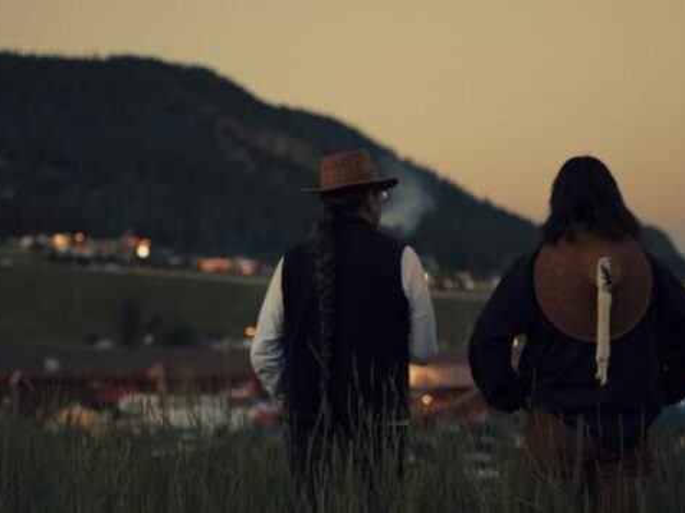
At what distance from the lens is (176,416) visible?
6865mm

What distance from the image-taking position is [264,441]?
6049mm

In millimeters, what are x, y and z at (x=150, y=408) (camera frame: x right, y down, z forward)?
(-699, 555, 6435)

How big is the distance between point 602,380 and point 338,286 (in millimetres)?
1044

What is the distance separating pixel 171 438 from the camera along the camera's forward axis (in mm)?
6290

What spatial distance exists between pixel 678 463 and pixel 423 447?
84 cm

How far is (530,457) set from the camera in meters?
4.96

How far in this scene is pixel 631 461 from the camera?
16.1 feet

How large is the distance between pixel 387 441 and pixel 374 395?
0.55ft

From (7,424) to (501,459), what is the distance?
220cm

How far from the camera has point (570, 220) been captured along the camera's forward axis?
4.93 metres

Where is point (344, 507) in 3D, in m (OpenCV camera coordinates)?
(0.01, 0.70, 4.91)

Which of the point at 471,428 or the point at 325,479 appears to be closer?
the point at 325,479

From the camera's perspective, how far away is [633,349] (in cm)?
492

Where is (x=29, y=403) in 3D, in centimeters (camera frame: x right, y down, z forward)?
(-135, 63, 762)

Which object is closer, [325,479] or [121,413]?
[325,479]

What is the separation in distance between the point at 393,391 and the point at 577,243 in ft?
2.70

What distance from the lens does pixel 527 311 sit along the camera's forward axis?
4.95 metres

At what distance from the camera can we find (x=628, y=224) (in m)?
4.92

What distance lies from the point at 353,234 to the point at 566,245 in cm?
88
